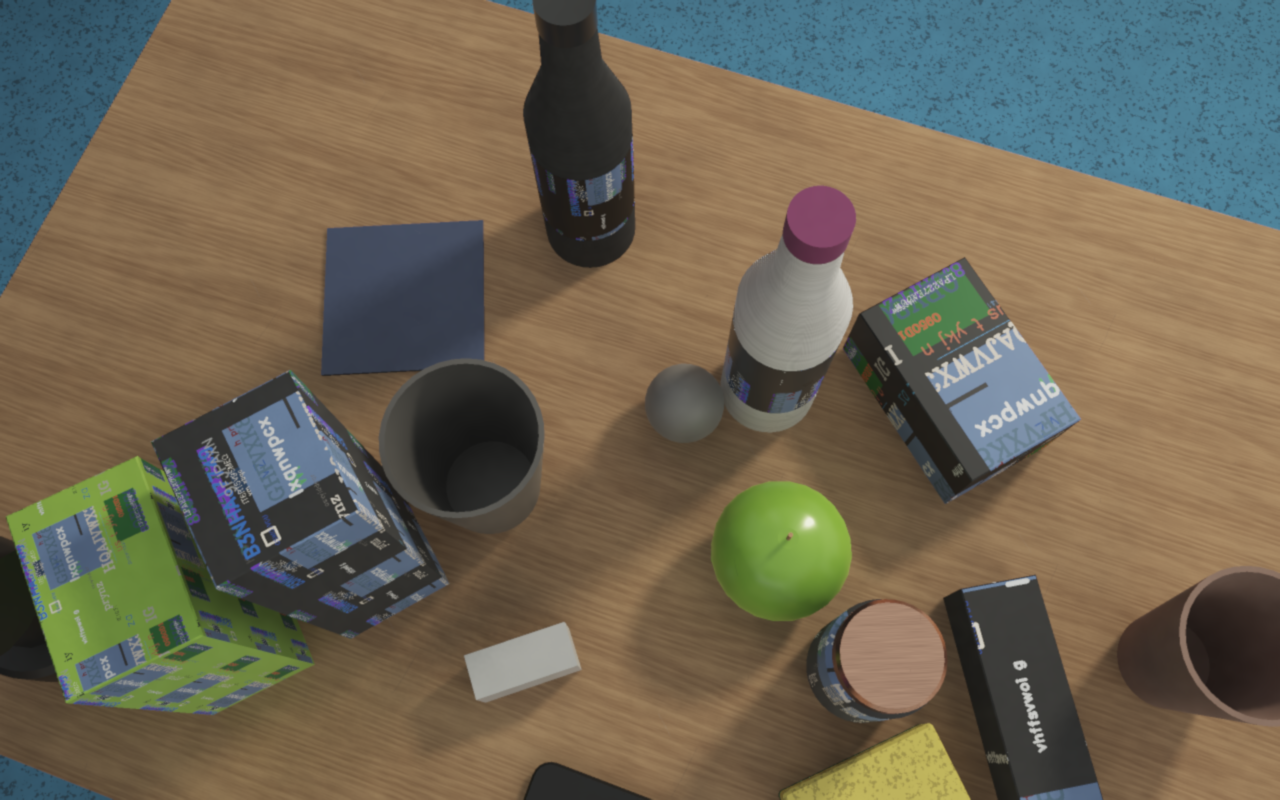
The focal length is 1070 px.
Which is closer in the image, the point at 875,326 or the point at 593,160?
the point at 593,160

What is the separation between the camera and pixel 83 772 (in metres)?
0.618

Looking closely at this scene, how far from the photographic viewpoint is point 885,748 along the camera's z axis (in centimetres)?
59.3

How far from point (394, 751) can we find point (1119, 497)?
1.514 ft

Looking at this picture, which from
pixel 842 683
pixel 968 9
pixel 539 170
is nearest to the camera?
pixel 842 683

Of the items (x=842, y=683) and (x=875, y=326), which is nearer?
(x=842, y=683)

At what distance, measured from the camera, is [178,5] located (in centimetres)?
78.1

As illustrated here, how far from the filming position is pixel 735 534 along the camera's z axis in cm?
59.2

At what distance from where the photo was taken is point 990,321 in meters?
0.634

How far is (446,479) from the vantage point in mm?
664

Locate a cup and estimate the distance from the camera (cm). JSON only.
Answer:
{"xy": [465, 444], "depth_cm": 66.4}

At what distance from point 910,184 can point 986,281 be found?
0.278 ft

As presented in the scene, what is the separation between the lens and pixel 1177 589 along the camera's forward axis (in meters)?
0.643

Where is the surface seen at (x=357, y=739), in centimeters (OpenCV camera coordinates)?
(-16.4, 19.7, 62.2)

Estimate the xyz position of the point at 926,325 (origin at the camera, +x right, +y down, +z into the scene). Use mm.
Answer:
(169, -44, 633)

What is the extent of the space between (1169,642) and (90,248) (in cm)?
69.9

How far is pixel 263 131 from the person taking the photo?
0.748 m

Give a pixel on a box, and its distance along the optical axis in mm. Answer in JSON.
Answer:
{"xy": [297, 511], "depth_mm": 450}

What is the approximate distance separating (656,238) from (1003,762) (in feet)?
1.255
